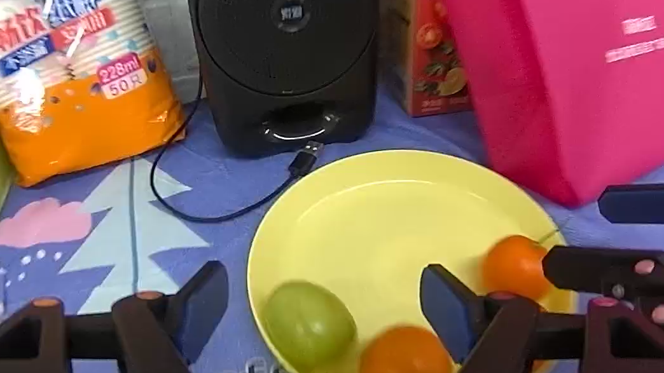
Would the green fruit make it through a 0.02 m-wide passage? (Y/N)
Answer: N
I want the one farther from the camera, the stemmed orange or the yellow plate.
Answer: The yellow plate.
